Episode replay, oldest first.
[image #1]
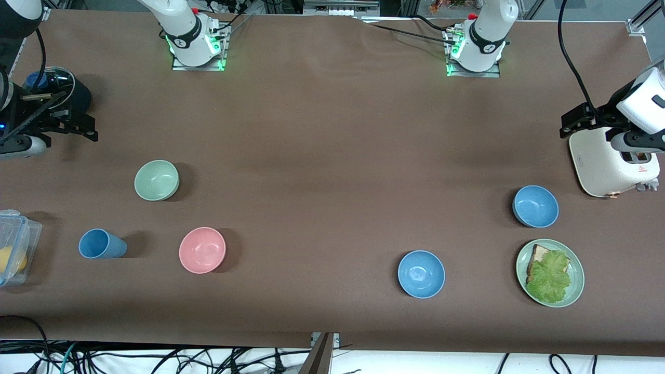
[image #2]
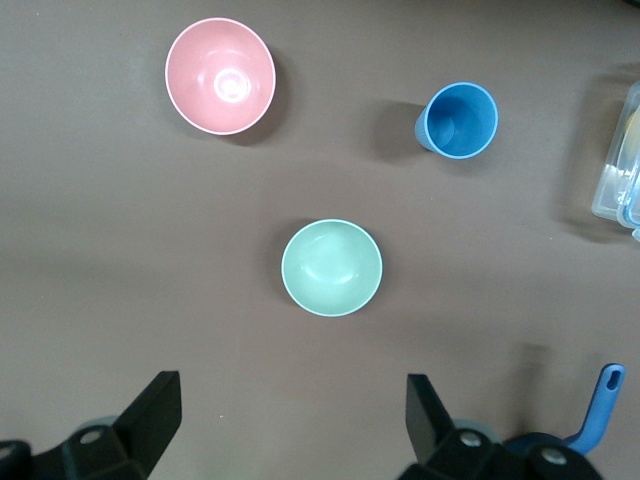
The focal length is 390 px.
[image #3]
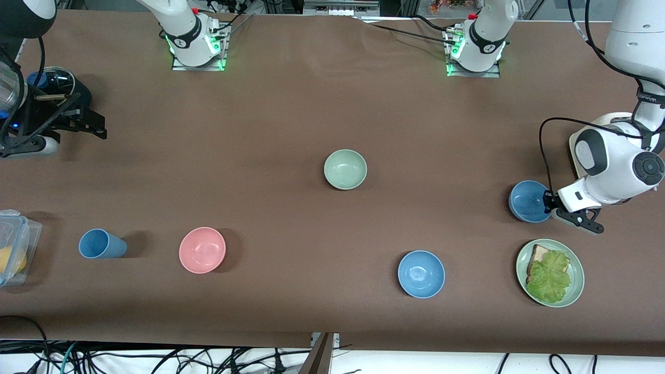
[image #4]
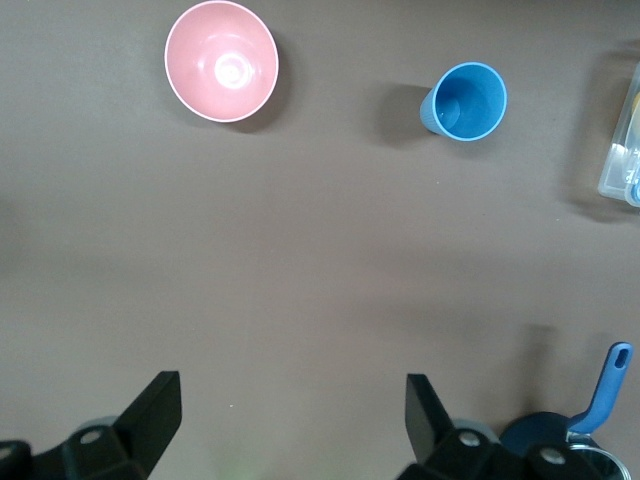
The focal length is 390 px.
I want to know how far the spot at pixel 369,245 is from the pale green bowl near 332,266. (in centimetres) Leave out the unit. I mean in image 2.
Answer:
6.9
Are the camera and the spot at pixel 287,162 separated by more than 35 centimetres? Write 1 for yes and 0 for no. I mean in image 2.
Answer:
1
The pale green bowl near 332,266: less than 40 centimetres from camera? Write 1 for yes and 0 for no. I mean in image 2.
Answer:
0
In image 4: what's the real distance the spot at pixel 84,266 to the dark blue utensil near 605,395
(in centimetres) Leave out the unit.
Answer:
76.1
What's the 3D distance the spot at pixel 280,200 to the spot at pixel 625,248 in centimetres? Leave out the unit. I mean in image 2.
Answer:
51.7
